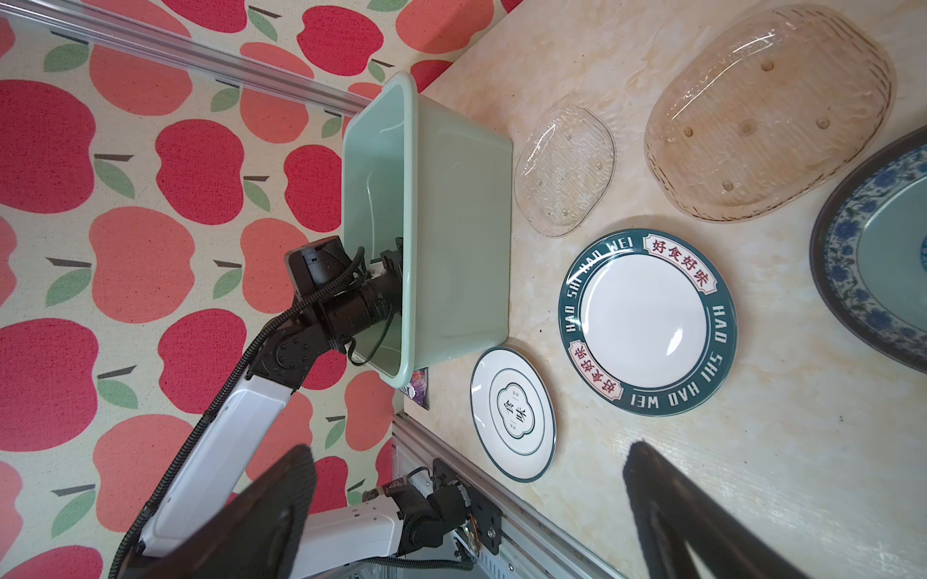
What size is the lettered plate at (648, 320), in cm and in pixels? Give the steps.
Actual size ≈ 17.7 cm
Opposite edges: (587, 383), (709, 261)
Apparent size = √((709 - 587)² + (383 - 261)²) = 173 px
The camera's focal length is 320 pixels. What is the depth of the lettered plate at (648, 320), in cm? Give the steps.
Distance from the camera = focal length · actual size / apparent size = 320 · 17.7 / 173 = 32.7 cm
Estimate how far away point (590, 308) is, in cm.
39.4
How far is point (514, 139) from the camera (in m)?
0.50
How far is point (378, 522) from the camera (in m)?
0.47
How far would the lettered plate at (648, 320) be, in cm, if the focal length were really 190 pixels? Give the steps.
Distance from the camera = focal length · actual size / apparent size = 190 · 17.7 / 173 = 19.4 cm
